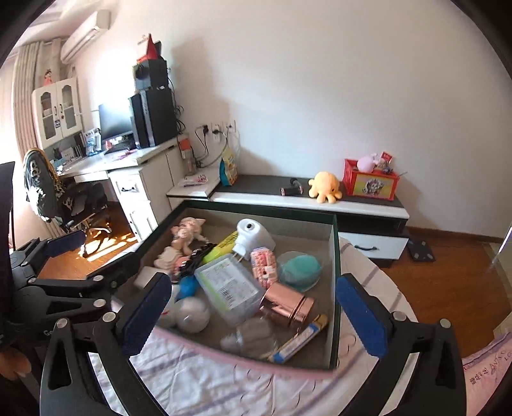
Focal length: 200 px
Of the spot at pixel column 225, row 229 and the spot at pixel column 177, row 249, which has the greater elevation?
spot at pixel column 177, row 249
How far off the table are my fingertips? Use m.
0.126
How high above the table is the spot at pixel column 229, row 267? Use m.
0.034
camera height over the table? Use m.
0.232
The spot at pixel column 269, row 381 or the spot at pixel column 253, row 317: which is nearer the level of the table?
spot at pixel column 269, row 381
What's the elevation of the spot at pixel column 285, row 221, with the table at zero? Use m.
0.030
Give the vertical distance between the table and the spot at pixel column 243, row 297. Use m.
0.033
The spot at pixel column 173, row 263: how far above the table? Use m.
0.024
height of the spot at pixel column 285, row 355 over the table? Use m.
0.020
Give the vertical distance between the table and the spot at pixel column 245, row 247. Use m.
0.031
